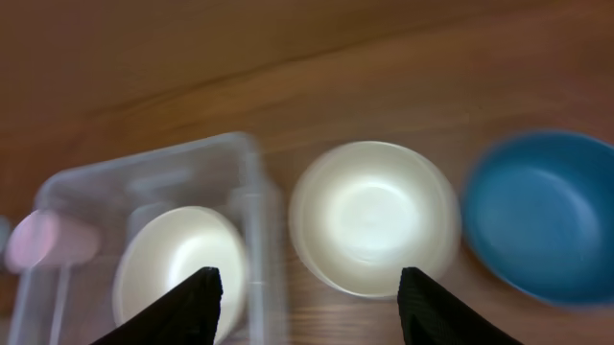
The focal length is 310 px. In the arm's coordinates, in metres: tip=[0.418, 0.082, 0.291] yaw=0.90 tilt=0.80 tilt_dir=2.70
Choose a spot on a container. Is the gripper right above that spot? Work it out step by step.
Container: pixel (203, 172)
Going straight down, the gripper lands at: (361, 284)
Offset right in the image ~ -0.187 m
Offset up in the image ~ 0.131 m
Image right, in the arm's axes = (cos(yaw), sin(yaw)) = (cos(0.90), sin(0.90)) = (0.622, 0.783)
Image up, in the arm's axes = (-sin(yaw), cos(yaw)) = (-0.783, 0.622)
Move = offset right * image right + offset up * image up = -0.187 * (0.622, 0.783) + 0.131 * (-0.783, 0.622) = (-0.219, -0.065) m
Goal = tip + move = (0.418, 0.082) + (-0.219, -0.065) = (0.199, 0.017) m
Length of the move = sqrt((-0.219)**2 + (-0.065)**2) = 0.228 m
Lined up (within 0.02 m)? 0.228 >= 0.02, so no
